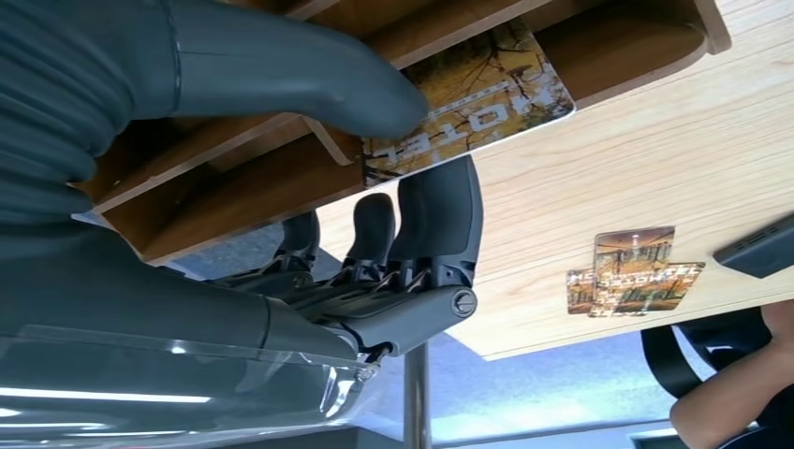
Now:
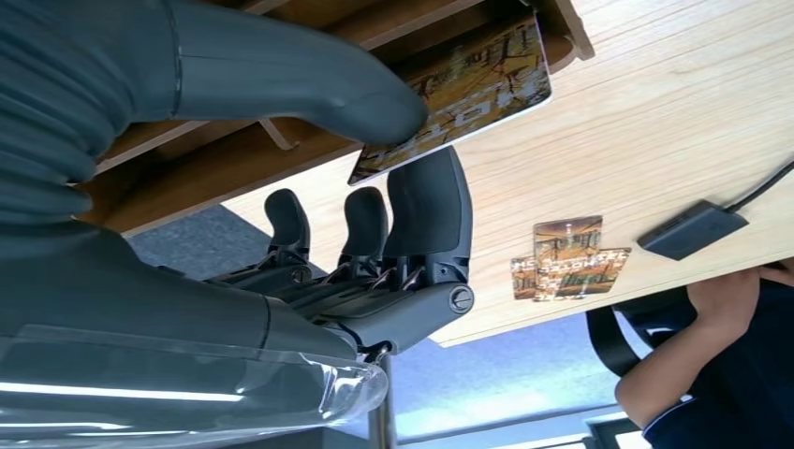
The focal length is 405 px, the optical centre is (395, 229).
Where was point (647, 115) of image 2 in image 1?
[740, 113]
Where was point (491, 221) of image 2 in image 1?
[548, 229]
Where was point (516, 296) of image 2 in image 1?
[570, 311]
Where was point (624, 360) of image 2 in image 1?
[682, 381]
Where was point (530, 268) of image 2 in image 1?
[588, 282]
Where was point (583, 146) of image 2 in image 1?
[660, 149]
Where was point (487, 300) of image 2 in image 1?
[538, 314]
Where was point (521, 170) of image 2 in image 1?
[586, 175]
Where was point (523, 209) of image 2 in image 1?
[586, 217]
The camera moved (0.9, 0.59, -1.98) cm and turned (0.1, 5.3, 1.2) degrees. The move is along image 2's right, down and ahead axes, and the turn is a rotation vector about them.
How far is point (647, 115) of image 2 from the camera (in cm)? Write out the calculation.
Same point in image 1: (740, 113)
Lens distortion: small
Corrected for the turn = (740, 113) rotated by (-0.1, -5.3, -1.2) degrees = (678, 115)
Disparity in x = 678 - 647 = 31 px
Pixels from centre = 678 - 395 = 283 px
Depth = (focal length · move right - pixels from centre · move ahead) / disparity = (405 · 0.9 - 283 · (-1.98)) / 31 = (364.5 - (-560.34)) / 31 = 924.84 / 31 = 29.8 cm
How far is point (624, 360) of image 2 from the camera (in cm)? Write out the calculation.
Same point in image 1: (682, 381)
Lens distortion: small
Corrected for the turn = (682, 381) rotated by (-0.1, -5.3, -1.2) degrees = (632, 368)
Disparity in x = 632 - 624 = 8 px, too small to triangulate
Estimated depth ≈ 71.1 cm
